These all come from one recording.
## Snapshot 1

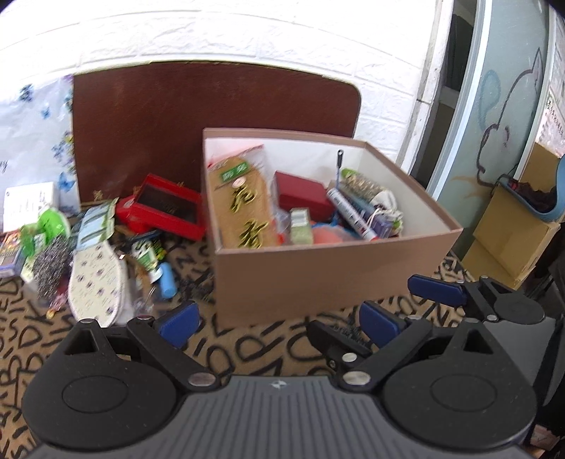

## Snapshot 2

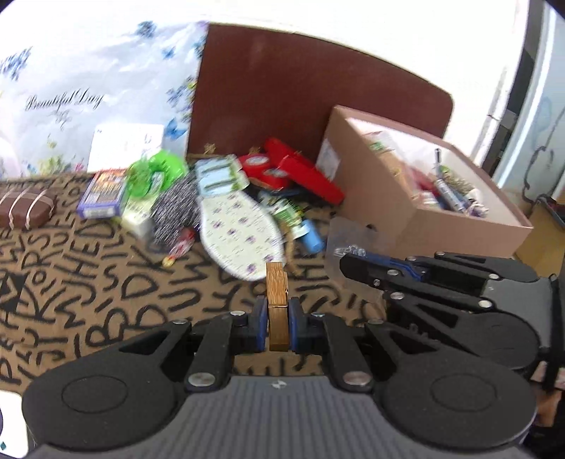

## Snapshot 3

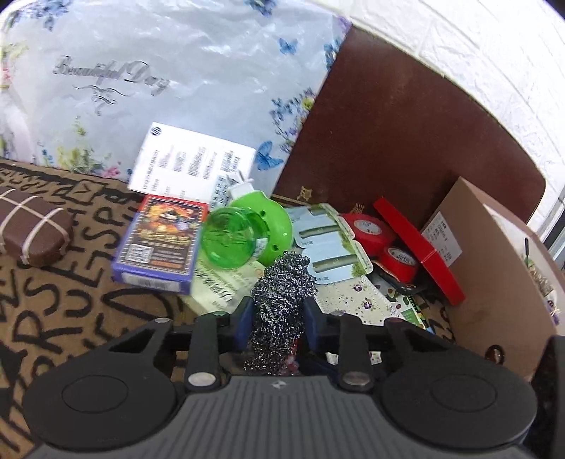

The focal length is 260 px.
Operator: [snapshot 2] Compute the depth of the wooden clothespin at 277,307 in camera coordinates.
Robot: 13.0cm
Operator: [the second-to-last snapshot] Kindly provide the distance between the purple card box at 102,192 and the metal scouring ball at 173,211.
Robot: 11.0cm
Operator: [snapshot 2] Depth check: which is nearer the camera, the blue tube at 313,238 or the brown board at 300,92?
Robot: the blue tube
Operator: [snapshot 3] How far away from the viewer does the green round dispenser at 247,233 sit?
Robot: 18.2cm
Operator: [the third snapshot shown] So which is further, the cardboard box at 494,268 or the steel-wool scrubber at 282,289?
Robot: the cardboard box
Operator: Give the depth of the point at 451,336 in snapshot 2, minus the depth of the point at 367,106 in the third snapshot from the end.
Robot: -39.6cm
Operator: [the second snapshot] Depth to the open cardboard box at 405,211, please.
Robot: 22.3cm
